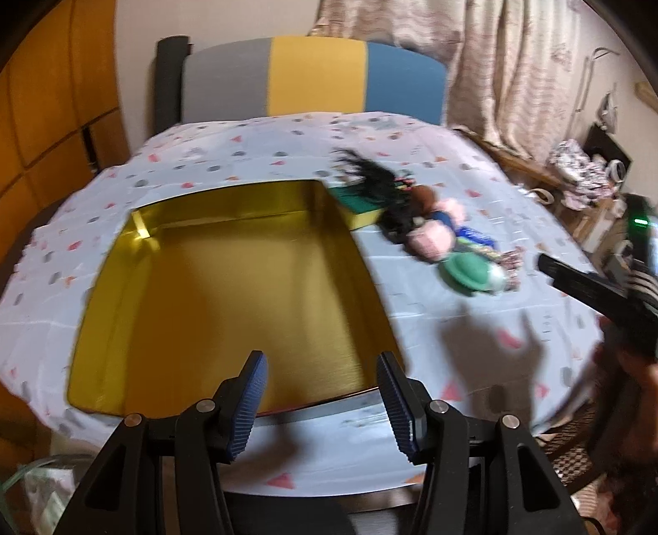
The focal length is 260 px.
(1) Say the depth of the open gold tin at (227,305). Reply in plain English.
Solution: It's roughly 9.5 inches from the lens.
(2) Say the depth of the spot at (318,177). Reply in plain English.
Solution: It's roughly 17.9 inches from the lens.
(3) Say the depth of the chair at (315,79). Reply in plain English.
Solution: It's roughly 32.3 inches from the lens.
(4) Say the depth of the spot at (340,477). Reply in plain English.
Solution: It's roughly 5.9 inches from the lens.
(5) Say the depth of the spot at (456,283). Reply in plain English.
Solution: It's roughly 11.9 inches from the lens.
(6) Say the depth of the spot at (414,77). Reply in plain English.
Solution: It's roughly 32.8 inches from the lens.
